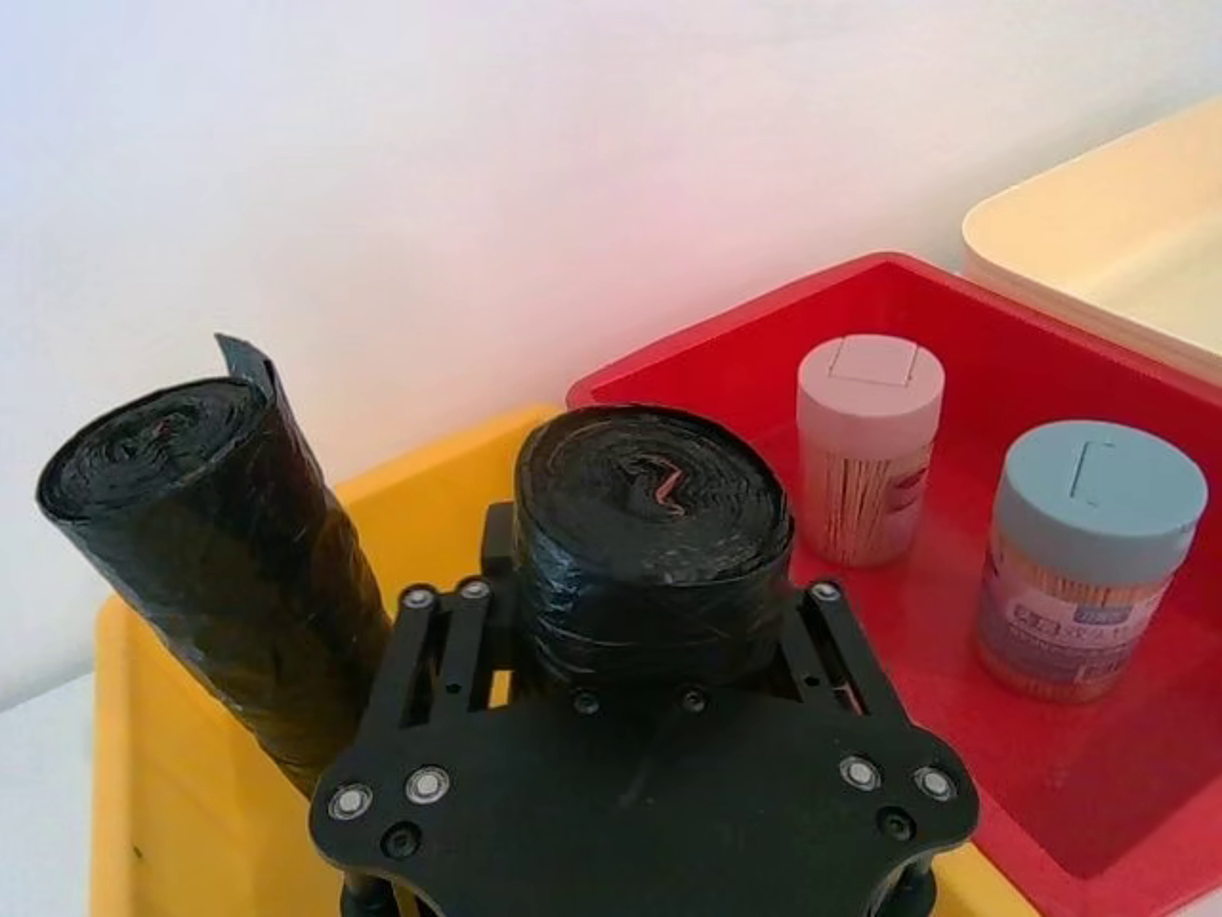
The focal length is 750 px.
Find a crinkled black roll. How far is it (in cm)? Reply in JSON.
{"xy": [655, 526], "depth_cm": 12.7}
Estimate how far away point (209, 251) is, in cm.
29.7
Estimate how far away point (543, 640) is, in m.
0.132
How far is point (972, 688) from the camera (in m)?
0.275
